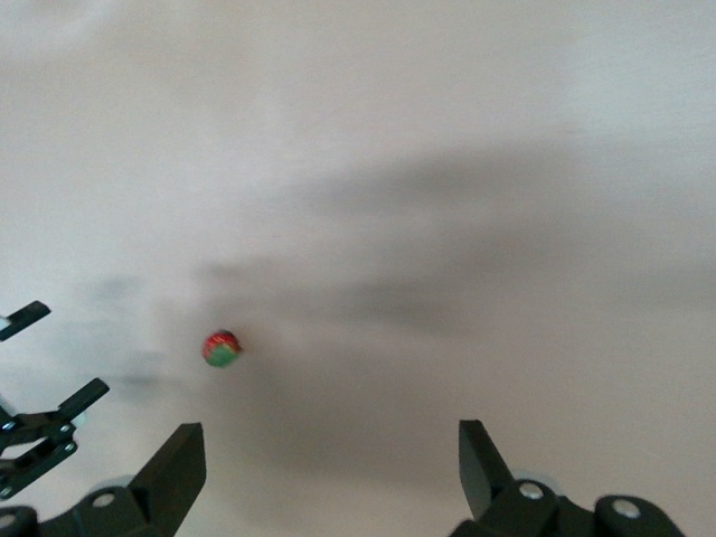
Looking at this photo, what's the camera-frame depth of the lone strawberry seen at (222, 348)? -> About 16.3 in
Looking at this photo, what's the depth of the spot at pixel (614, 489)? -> About 11.9 in
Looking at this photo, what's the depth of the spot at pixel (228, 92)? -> About 13.5 in
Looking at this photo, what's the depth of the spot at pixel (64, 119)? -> About 17.1 in
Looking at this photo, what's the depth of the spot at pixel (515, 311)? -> About 11.6 in
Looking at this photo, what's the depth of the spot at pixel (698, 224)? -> About 9.4 in
